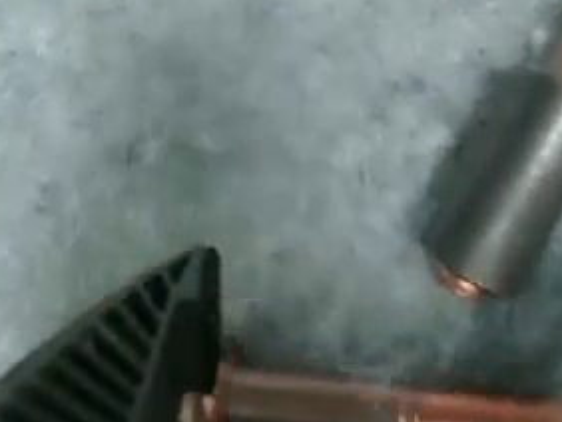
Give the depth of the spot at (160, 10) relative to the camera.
193 mm
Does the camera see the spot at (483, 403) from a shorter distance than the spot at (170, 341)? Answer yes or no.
no
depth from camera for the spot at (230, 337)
174 mm
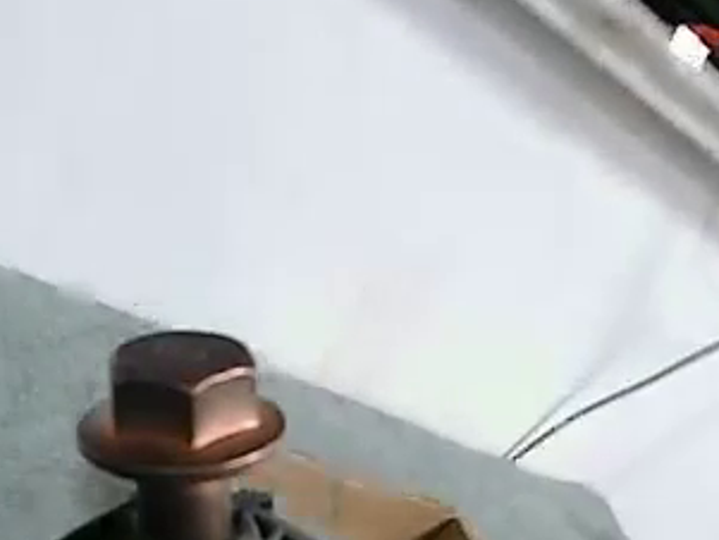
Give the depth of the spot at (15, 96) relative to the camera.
457 mm
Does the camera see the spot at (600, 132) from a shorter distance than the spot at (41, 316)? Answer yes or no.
no
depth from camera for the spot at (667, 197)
676 mm
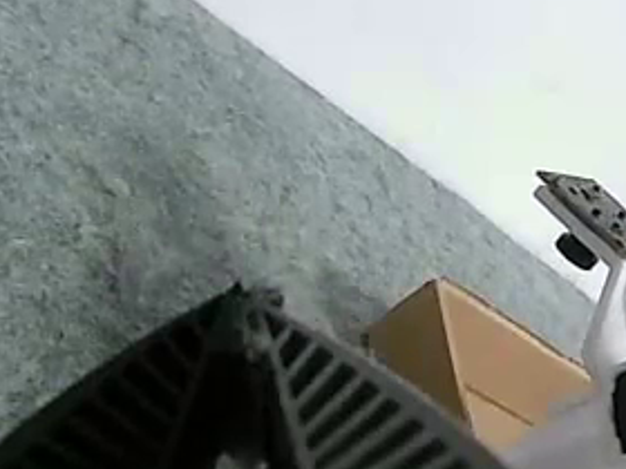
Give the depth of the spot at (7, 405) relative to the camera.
255 mm
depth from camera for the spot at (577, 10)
501 mm
